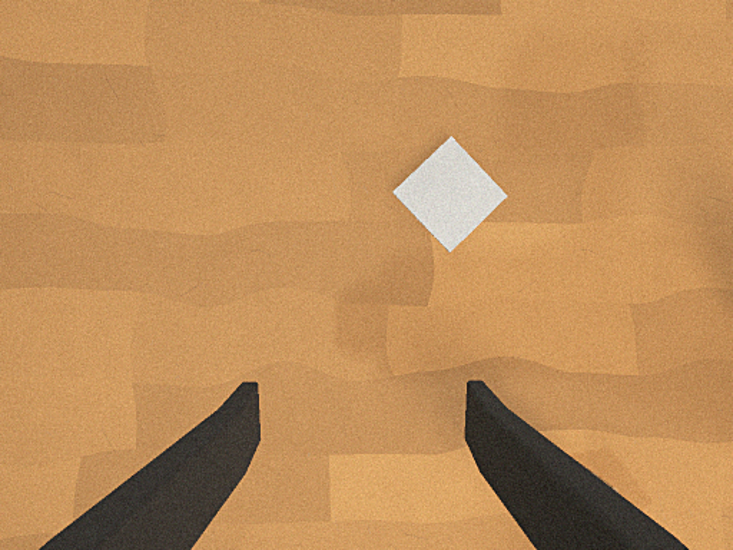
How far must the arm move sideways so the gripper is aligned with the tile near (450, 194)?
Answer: right: 5.7 centimetres
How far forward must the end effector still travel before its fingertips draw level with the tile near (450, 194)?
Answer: 12.8 centimetres
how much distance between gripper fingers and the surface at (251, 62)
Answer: 22.6 centimetres
